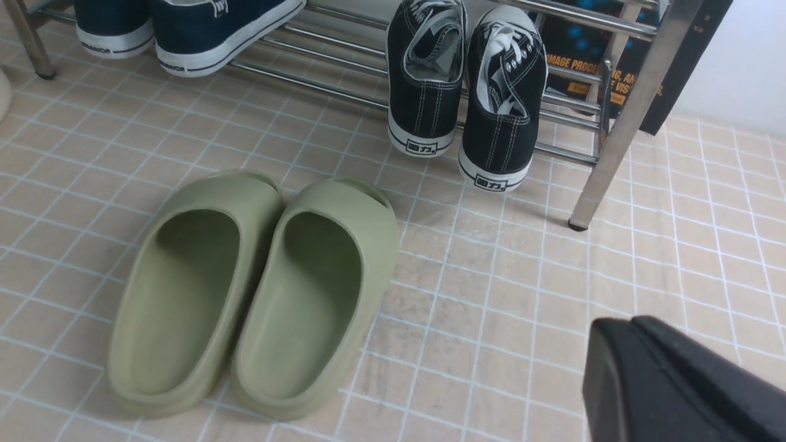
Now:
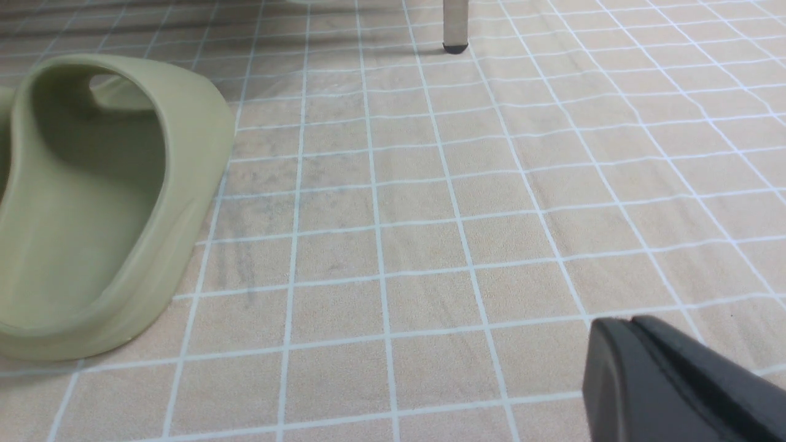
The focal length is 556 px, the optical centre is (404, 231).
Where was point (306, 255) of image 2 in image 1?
[421, 387]
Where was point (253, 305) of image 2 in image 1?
[381, 415]
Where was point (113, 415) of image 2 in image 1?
out of view
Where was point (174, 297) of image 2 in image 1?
[338, 389]
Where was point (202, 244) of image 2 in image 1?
[360, 351]
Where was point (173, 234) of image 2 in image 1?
[349, 353]
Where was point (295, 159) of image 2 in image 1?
[431, 296]
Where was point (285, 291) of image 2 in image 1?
[402, 413]
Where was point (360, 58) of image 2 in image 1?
[502, 206]
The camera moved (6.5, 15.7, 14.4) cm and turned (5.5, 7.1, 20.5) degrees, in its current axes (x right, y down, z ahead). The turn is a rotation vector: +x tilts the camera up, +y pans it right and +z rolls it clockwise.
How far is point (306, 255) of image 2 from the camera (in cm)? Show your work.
Same point in image 1: (421, 387)
Lens distortion: small
Corrected for the turn = (421, 387) rotated by (-5.5, -7.1, -20.5) degrees = (418, 441)
Parallax in y = 441 - 255 = 186 px
Pixels from centre = 441 - 231 = 210 px
Depth = (focal length × move down - pixels from centre × move ahead) / parallax = (556 × 15.7 - 210 × 14.4) / 186 = (8729.2 - 3024) / 186 = 5705.2 / 186 = 30.7 cm
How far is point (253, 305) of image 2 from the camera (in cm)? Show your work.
Same point in image 1: (381, 415)
Lens distortion: small
Corrected for the turn = (381, 415) rotated by (-5.5, -7.1, -20.5) degrees = (390, 485)
Parallax in y = 485 - 305 = 180 px
Pixels from centre = 485 - 231 = 254 px
Depth = (focal length × move down - pixels from centre × move ahead) / parallax = (556 × 15.7 - 254 × 14.4) / 180 = (8729.2 - 3657.6) / 180 = 5071.6 / 180 = 28.2 cm
